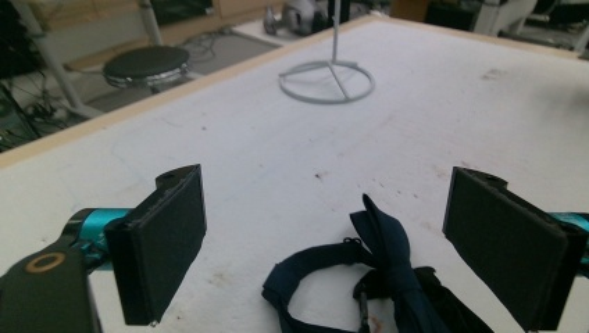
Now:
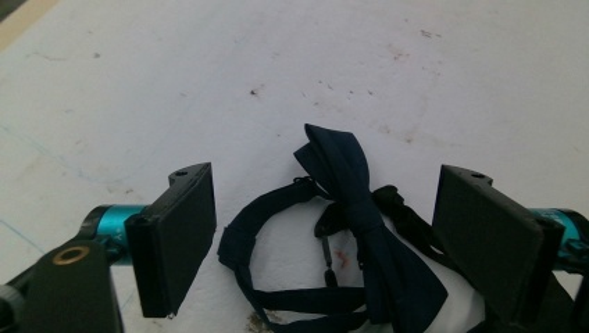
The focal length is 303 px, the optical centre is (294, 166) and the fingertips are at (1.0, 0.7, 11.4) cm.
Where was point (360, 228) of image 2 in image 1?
[400, 287]
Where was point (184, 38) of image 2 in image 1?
[271, 130]
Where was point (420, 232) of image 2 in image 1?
[457, 314]
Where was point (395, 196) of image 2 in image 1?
[432, 276]
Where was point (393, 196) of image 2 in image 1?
[431, 276]
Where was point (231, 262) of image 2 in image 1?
[274, 294]
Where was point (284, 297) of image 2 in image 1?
[317, 331]
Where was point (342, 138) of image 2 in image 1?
[390, 218]
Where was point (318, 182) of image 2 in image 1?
[365, 243]
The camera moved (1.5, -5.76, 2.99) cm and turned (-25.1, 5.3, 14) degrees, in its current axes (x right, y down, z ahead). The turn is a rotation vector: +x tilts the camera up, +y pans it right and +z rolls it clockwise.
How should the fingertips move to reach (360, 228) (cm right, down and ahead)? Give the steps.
Same point in image 1: (400, 287)
Lens distortion: small
Without the rotation = (400, 287) rotated by (25.1, -5.3, -14) degrees = (373, 125)
Parallax in y = 125 − 228 = -103 px
Pixels from centre = 125 − 166 = -41 px
Depth = (focal length × move down − pixels from centre × move ahead) ÷ parallax = (303 × (-5.76) − (-41) × 2.99) ÷ (-103) = (-1745.28 − (-122.59)) ÷ (-103) = -1622.69 ÷ (-103) = 15.8 cm
Right of the camera = (x − centre x) × depth ÷ focal length = (360 − 294) × 15.8 ÷ 303 = 3.4 cm
Down from the camera = (y − centre y) × depth ÷ focal length = (228 − 166) × 15.8 ÷ 303 = 3.2 cm
From the fingertips = (right, down, depth) − fingertips = (3.4, 3.2, 15.8) − (1.0, 0.7, 11.4) = (2.4, 2.5, 4.4) cm
Between the fingers? no
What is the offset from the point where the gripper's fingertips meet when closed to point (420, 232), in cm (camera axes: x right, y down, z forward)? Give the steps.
Same point in image 1: (457, 314)
Lens distortion: small
Without the rotation = (457, 314) rotated by (25.1, -5.3, -14) degrees = (423, 135)
Parallax in y = 135 − 232 = -97 px
Pixels from centre = 135 − 166 = -31 px
Depth = (focal length × move down − pixels from centre × move ahead) ÷ parallax = (303 × (-5.76) − (-31) × 2.99) ÷ (-97) = (-1745.28 − (-92.69)) ÷ (-97) = -1652.59 ÷ (-97) = 17.0 cm
Right of the camera = (x − centre x) × depth ÷ focal length = (420 − 294) × 17.0 ÷ 303 = 7.1 cm
Down from the camera = (y − centre y) × depth ÷ focal length = (232 − 166) × 17.0 ÷ 303 = 3.7 cm
From the fingertips = (right, down, depth) − fingertips = (7.1, 3.7, 17.0) − (1.0, 0.7, 11.4) = (6.1, 3.0, 5.6) cm
Between the fingers? no
